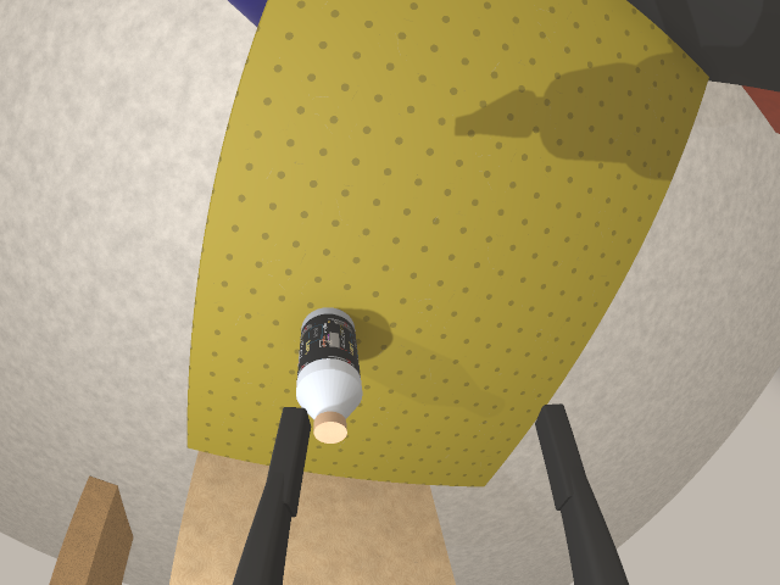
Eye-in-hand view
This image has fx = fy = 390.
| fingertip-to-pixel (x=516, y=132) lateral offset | right: 12 cm |
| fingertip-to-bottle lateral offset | left: 7 cm |
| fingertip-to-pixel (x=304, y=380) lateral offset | left: 10 cm |
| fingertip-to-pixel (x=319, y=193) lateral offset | left: 9 cm |
